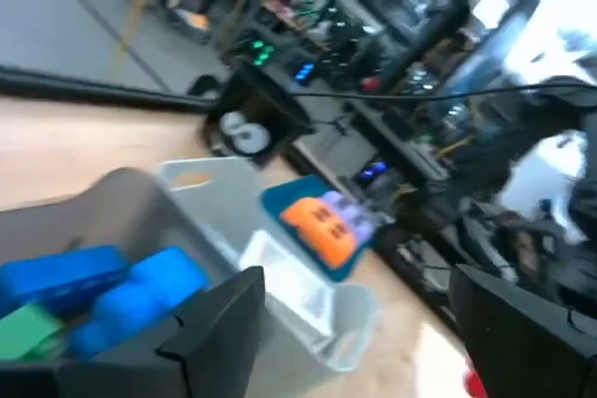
how much to move the arm left or right and up or down so it lines up with the green rectangular plastic brick -> Move the gripper 5.7 inches left and 2.2 inches down.
What's the forward offset of the green rectangular plastic brick from the fingertips along the tool axis? -> Around 1.6 inches to go.
